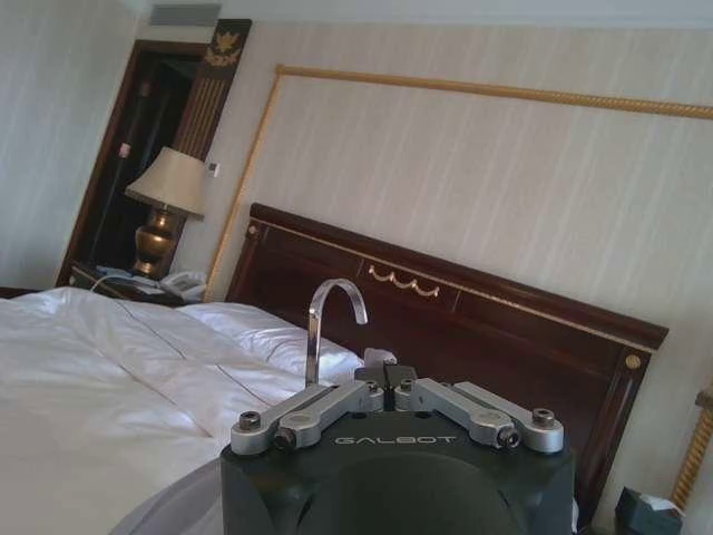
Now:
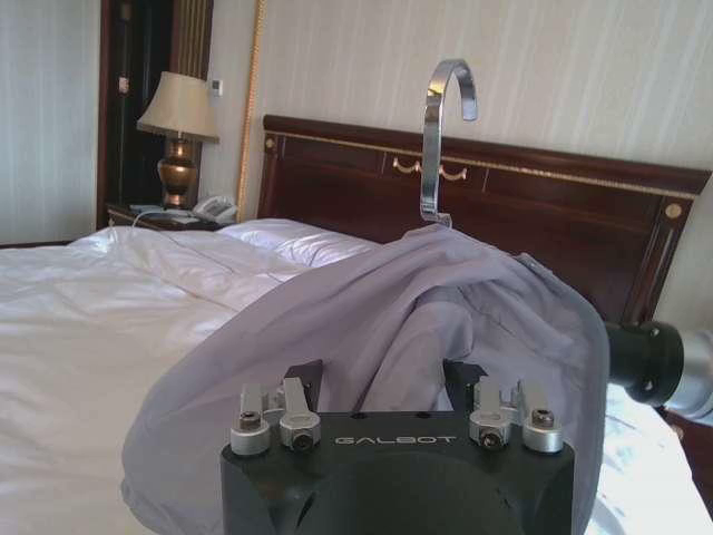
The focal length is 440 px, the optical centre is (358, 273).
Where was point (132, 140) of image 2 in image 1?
[117, 204]
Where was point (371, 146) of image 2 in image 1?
[350, 250]
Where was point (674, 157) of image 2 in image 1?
[635, 309]
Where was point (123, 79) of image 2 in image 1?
[125, 146]
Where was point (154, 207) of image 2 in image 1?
[121, 272]
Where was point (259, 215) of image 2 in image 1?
[227, 298]
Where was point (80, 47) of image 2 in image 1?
[92, 111]
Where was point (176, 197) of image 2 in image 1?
[147, 266]
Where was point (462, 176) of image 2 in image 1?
[434, 294]
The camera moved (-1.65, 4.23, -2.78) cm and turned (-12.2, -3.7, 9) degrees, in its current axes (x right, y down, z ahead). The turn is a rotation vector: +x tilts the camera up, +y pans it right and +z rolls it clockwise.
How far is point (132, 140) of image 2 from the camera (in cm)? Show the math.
In image 1: (117, 204)
Lens distortion: small
Corrected for the turn = (117, 204) rotated by (12.2, 3.7, -9) degrees = (127, 146)
Disparity in y = 146 − 140 = 6 px, too small to triangulate
Depth ≈ 343.2 cm
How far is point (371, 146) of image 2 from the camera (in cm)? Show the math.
In image 1: (350, 250)
Lens distortion: small
Corrected for the turn = (350, 250) rotated by (12.2, 3.7, -9) degrees = (367, 153)
Disparity in y = 153 − 146 = 7 px, too small to triangulate
Depth ≈ 206.0 cm
